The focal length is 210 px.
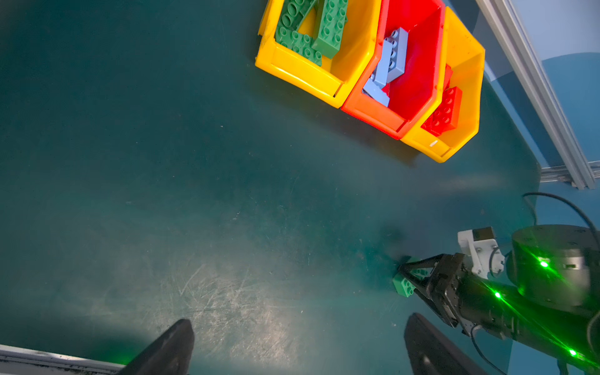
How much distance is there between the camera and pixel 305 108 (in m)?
0.290

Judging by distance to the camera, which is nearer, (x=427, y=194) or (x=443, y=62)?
(x=443, y=62)

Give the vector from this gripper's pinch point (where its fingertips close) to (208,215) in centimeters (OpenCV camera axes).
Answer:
(-9.9, -3.2, 14.1)

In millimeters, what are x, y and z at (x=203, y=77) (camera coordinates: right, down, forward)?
(-105, -125, 233)

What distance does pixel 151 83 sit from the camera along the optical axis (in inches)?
8.34

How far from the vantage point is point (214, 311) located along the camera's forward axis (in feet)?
0.780

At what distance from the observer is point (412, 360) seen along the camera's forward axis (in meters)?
0.085

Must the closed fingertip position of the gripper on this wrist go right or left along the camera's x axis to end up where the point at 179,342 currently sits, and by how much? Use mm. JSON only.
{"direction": "left", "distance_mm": 45}

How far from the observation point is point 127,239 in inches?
8.00

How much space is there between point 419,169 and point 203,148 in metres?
0.376

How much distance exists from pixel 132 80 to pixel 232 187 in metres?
0.135

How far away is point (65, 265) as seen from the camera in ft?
0.603

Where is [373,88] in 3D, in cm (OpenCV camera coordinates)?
(10.8, -14.4, 29.7)

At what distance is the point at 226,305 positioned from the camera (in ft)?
0.799

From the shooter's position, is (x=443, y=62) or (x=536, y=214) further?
(x=536, y=214)

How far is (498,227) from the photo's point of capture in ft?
1.784

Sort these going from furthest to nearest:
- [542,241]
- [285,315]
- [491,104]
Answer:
[491,104] > [285,315] > [542,241]

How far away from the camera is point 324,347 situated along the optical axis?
0.996 ft

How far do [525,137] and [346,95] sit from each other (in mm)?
697

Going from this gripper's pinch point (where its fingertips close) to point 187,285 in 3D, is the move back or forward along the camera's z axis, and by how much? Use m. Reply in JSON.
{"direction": "forward", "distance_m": 0.132}

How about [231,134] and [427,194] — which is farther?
[427,194]

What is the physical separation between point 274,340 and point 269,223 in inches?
5.53

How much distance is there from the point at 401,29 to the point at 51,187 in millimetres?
462

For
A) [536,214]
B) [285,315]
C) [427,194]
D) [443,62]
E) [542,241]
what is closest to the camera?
[542,241]

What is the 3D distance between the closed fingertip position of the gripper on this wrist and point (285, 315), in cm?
20.6

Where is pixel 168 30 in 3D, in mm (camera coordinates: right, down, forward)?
(-135, -163, 219)

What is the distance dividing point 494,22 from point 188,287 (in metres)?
0.680
